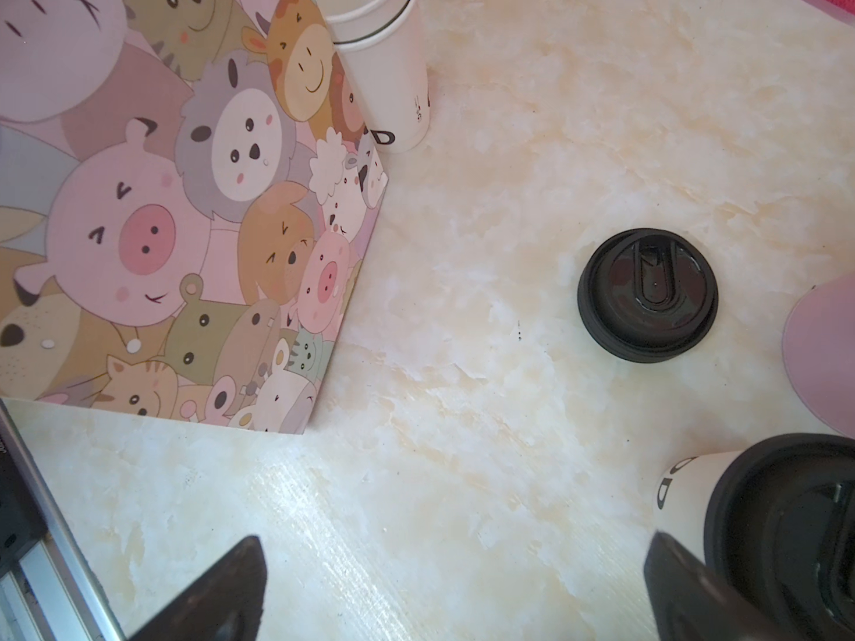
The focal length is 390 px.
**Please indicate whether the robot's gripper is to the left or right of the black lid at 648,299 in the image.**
left

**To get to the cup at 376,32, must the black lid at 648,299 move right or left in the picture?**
left

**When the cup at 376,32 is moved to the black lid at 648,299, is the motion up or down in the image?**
down

